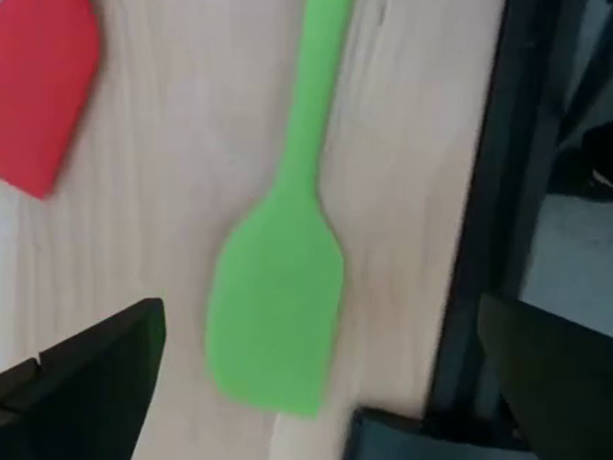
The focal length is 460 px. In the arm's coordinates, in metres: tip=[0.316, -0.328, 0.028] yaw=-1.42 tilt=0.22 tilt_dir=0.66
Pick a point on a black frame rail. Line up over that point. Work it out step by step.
Black frame rail: at (500, 183)
Spot straight below the gripper: (319, 290)
Gap right in the image ≈ 0.045 m
Gap up in the image ≈ 0.030 m
Image right, in the arm's axes = (cos(yaw), sin(yaw)) = (cos(-1.42), sin(-1.42)) = (0.150, -0.989)
Image up, in the arm's axes = (-sin(yaw), cos(yaw)) = (0.989, 0.150)
Move = gap right × image right + gap up × image up = 0.045 × (0.150, -0.989) + 0.030 × (0.989, 0.150) = (0.036, -0.040) m
Goal = tip + move = (0.316, -0.328) + (0.036, -0.040) = (0.352, -0.368) m
Distance to move = √(0.036² + (-0.040)²) = 0.054 m
Lined up already (within 0.02 m)? 0.054 ≥ 0.02, so no
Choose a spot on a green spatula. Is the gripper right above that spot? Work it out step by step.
Green spatula: at (275, 297)
Spot straight below the gripper: (319, 290)
Gap right in the image ≈ -0.012 m
Gap up in the image ≈ -0.002 m
Image right, in the arm's axes = (cos(yaw), sin(yaw)) = (cos(-1.42), sin(-1.42)) = (0.150, -0.989)
Image up, in the arm's axes = (-sin(yaw), cos(yaw)) = (0.989, 0.150)
Move = gap right × image right + gap up × image up = -0.012 × (0.150, -0.989) + (-0.002) × (0.989, 0.150) = (-0.004, 0.012) m
Goal = tip + move = (0.316, -0.328) + (-0.004, 0.012) = (0.312, -0.316) m
Distance to move = √((-0.004)² + 0.012²) = 0.013 m
Lined up (within 0.02 m)? 0.013 < 0.02, so yes
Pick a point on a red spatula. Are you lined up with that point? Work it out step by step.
Red spatula: at (29, 85)
Spot straight below the gripper: (319, 290)
Gap right in the image ≈ -0.084 m
Gap up in the image ≈ 0.058 m
Image right, in the arm's axes = (cos(yaw), sin(yaw)) = (cos(-1.42), sin(-1.42)) = (0.150, -0.989)
Image up, in the arm's axes = (-sin(yaw), cos(yaw)) = (0.989, 0.150)
Move = gap right × image right + gap up × image up = -0.084 × (0.150, -0.989) + 0.058 × (0.989, 0.150) = (0.045, 0.092) m
Goal = tip + move = (0.316, -0.328) + (0.045, 0.092) = (0.361, -0.236) m
Distance to move = √(0.045² + 0.092²) = 0.102 m
Lined up (within 0.02 m)? 0.102 ≥ 0.02, so no
